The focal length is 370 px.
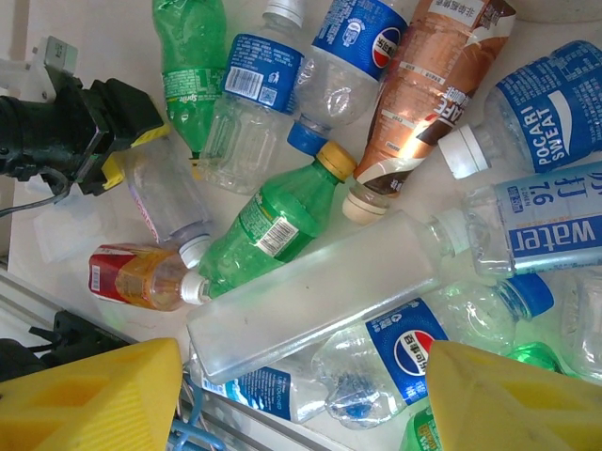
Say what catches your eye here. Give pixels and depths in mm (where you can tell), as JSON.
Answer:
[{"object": "frosted square bottle", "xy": [320, 301], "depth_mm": 241}, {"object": "clear Pepsi-labelled bottle", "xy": [414, 352]}]

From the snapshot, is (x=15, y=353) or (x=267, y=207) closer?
(x=267, y=207)

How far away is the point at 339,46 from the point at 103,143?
0.198m

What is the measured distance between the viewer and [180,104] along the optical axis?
317 mm

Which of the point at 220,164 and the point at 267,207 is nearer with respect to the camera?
the point at 267,207

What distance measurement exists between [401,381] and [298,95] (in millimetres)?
210

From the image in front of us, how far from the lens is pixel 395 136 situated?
0.246 meters

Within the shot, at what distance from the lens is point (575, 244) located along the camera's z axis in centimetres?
19.5

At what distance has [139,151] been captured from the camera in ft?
1.161

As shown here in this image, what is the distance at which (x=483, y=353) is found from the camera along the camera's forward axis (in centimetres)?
8.4

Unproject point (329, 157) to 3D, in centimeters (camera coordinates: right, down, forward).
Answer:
(2.3, -5.1, 27.6)

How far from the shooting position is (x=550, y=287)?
23.4 centimetres

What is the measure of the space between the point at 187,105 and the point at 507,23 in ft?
0.790

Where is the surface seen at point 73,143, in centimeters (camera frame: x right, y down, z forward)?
(-18.0, -6.6, 29.2)

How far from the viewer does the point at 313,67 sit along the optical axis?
26.3cm

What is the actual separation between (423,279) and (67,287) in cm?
46.4

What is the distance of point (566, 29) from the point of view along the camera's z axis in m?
0.234

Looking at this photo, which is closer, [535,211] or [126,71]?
[535,211]
